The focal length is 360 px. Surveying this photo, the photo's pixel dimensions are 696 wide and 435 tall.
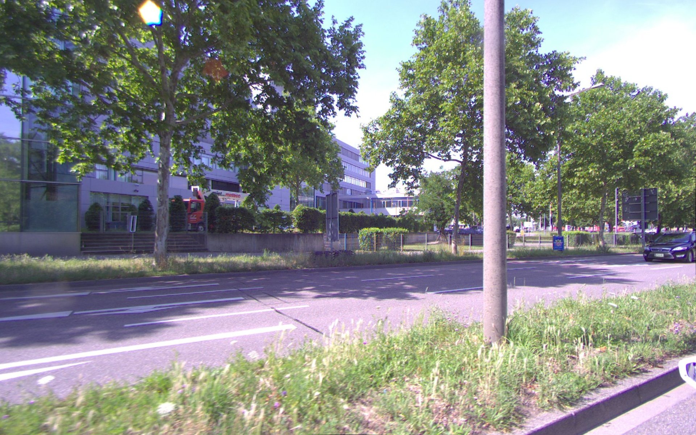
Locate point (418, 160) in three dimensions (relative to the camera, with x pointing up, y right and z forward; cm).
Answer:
(341, 405, 2133)

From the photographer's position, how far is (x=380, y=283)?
9761 millimetres

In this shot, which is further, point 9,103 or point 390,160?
point 390,160

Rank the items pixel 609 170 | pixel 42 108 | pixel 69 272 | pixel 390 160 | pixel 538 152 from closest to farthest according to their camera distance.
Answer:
pixel 69 272 < pixel 42 108 < pixel 538 152 < pixel 390 160 < pixel 609 170

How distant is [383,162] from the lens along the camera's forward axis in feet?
72.4

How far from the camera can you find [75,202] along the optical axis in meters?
18.6

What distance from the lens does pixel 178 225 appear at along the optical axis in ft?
80.6

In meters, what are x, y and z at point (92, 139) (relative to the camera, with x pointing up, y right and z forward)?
(3.02, -10.12, 13.97)

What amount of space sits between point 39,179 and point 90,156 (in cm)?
739

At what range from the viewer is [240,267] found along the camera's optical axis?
1244 cm

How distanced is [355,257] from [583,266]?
9219 millimetres

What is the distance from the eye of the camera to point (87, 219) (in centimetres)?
2791

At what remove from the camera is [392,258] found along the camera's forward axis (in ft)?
51.7

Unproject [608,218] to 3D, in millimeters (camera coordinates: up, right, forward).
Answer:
(173, 36695, 50865)

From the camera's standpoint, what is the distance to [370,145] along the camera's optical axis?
21.8 m

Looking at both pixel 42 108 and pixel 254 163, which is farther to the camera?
pixel 254 163

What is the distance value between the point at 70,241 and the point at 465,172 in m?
21.9

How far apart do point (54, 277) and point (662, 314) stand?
13316 millimetres

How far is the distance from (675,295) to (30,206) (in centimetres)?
2466

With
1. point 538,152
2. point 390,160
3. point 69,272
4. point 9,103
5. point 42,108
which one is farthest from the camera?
point 390,160

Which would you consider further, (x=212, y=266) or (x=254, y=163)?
(x=254, y=163)

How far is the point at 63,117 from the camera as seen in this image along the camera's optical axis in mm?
13358

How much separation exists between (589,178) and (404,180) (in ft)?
65.6
